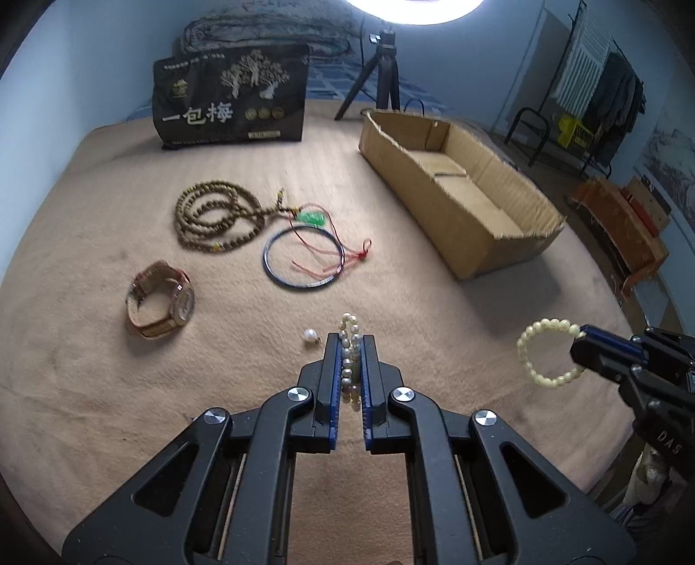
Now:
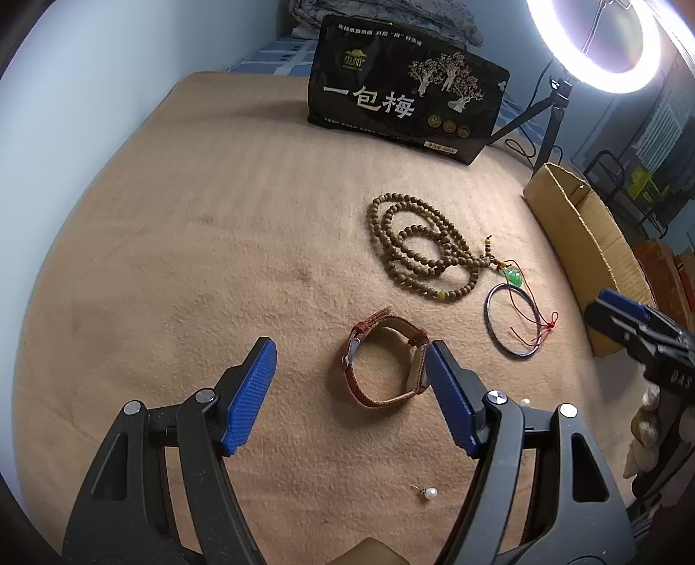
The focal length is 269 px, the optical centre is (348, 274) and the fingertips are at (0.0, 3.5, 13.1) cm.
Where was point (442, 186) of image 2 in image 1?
[255, 164]
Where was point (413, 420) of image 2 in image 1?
[182, 350]
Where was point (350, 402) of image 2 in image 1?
[137, 334]
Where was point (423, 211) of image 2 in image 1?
[223, 189]
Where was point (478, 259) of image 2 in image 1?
[266, 211]
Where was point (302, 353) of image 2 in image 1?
[114, 305]
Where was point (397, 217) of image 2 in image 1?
[200, 199]
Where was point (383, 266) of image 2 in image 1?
[177, 236]
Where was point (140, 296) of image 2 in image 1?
[43, 291]
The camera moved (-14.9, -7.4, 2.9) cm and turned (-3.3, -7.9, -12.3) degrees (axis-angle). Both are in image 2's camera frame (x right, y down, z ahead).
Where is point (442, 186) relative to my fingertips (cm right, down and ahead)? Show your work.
In image 1: (255, 164)
Lens distortion: too large to triangulate
Depth ≈ 28.1 cm
Right of the camera ≈ 10.7 cm
Down from the camera ≈ -10.1 cm
Offset = (right, down, depth) - fingertips = (10.7, -10.1, 28.1) - (0.0, 3.5, 13.1) = (10.7, -13.6, 15.0) cm
Between the fingers? no
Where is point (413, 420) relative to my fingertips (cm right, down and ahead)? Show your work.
In image 1: (182, 350)
Lens distortion: too large to triangulate
Depth ≈ 15.1 cm
Right of the camera ≈ 4.2 cm
Down from the camera ≈ 9.4 cm
Offset = (right, down, depth) - fingertips = (4.2, 9.4, 15.1) - (0.0, 3.5, 13.1) = (4.2, 5.9, 2.0) cm
Between the fingers? no
